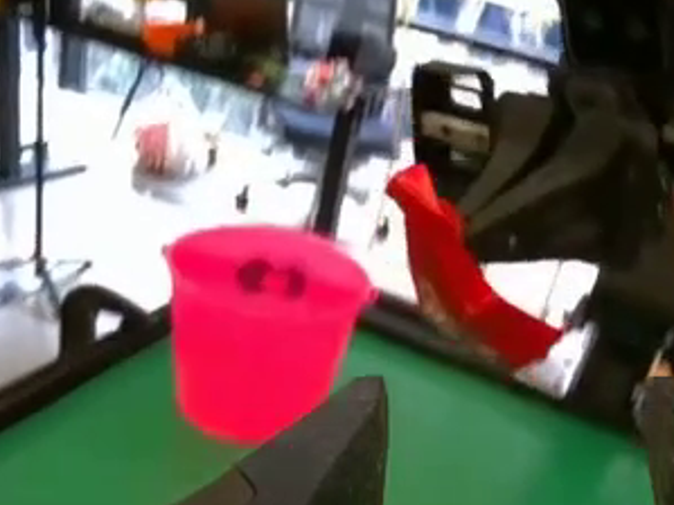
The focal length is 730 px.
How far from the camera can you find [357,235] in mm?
3062

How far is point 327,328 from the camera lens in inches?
19.45

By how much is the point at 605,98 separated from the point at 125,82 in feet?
12.861

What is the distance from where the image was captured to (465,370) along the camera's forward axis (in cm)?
66.7

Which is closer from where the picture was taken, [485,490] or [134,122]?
[485,490]

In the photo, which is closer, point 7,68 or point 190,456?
point 190,456

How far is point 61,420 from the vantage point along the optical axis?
516 mm

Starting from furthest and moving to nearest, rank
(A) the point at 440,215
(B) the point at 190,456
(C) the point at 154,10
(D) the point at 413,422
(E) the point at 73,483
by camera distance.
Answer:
(C) the point at 154,10, (D) the point at 413,422, (B) the point at 190,456, (E) the point at 73,483, (A) the point at 440,215

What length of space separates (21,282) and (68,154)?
1.147 m

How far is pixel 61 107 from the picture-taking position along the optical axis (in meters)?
3.930

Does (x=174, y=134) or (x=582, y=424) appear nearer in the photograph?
(x=582, y=424)

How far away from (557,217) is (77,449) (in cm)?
37.1

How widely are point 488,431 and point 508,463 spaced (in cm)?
3.9

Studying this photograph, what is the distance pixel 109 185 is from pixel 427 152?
2.980 m

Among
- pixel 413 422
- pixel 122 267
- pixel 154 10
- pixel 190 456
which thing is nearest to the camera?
pixel 190 456

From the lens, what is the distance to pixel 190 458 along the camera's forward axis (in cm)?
50.1

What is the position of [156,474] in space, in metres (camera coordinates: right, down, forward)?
(-0.115, 0.144, 0.483)

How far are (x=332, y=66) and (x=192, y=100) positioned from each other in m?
1.680

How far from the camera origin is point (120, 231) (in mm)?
2801

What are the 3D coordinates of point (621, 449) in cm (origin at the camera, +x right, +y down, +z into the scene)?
(24.2, 16.8, 59.0)

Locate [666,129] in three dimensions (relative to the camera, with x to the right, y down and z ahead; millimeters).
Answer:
(123, -46, 261)

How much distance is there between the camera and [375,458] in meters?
0.095

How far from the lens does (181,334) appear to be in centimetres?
51.2
